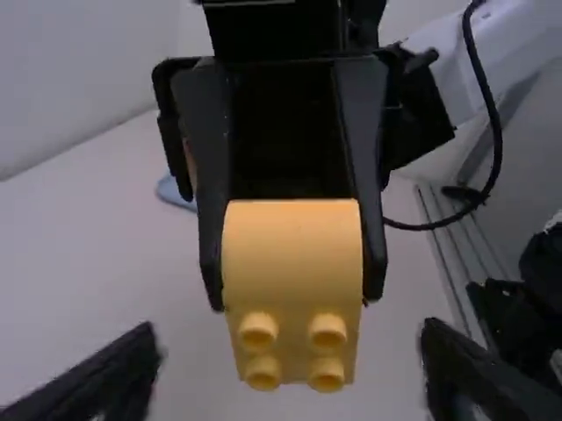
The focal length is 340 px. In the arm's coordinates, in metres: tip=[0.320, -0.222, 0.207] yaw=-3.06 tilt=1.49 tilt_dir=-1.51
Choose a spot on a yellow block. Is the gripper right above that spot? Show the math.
Yellow block: pixel (292, 254)
Where the gripper would land: (290, 338)
Offset right in the image ≈ -0.008 m
Offset up in the image ≈ -0.006 m, ignoring height (the point only appears above the landing spot because of the viewpoint)
Image right, in the arm's axes = (cos(yaw), sin(yaw)) = (cos(-3.06), sin(-3.06)) = (-0.997, -0.082)
Image up, in the arm's axes = (-sin(yaw), cos(yaw)) = (0.082, -0.997)
Move = offset right * image right + offset up * image up = -0.008 * (-0.997, -0.082) + (-0.006) * (0.082, -0.997) = (0.007, 0.007) m
Goal = tip + move = (0.320, -0.222) + (0.007, 0.007) = (0.327, -0.215) m
Length of the move = sqrt(0.007^2 + 0.007^2) = 0.010 m
Lined up (within 0.02 m)? 0.010 < 0.02, so yes
